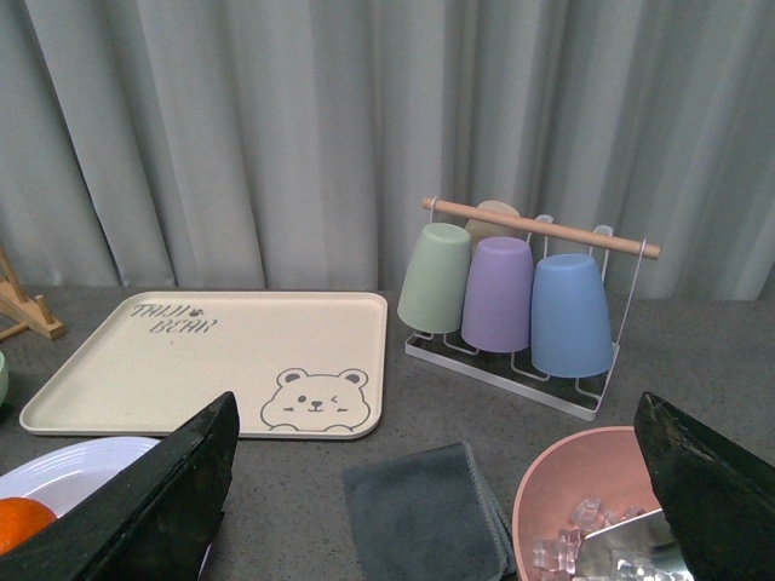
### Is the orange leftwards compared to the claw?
yes

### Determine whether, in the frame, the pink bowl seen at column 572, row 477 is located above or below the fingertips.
below

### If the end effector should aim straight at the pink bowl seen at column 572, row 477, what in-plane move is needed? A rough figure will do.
128 mm to the right; 224 mm down

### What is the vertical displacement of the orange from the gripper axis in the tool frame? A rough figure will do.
238 mm down

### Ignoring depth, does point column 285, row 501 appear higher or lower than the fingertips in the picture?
lower

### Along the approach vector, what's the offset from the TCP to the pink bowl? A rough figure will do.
165 mm

